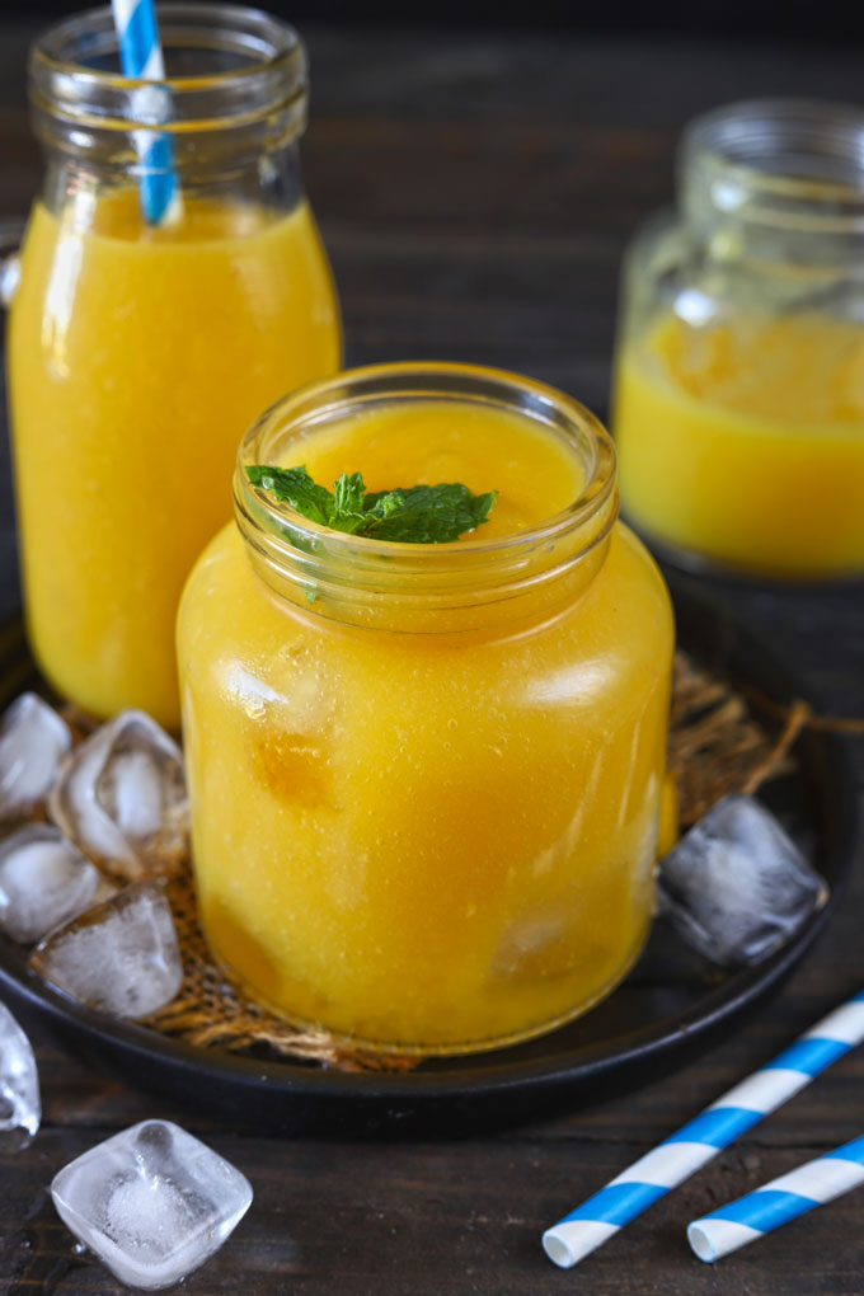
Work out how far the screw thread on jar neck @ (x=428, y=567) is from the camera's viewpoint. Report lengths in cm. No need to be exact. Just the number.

32

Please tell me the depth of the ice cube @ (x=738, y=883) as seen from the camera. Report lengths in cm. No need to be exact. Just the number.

37

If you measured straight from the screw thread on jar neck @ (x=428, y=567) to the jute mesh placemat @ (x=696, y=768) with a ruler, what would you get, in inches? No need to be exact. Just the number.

4

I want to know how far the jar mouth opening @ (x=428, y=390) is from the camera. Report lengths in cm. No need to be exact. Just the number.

36

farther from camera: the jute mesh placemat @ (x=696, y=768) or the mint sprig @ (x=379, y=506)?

jute mesh placemat

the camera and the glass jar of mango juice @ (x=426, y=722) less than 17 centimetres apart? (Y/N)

N.

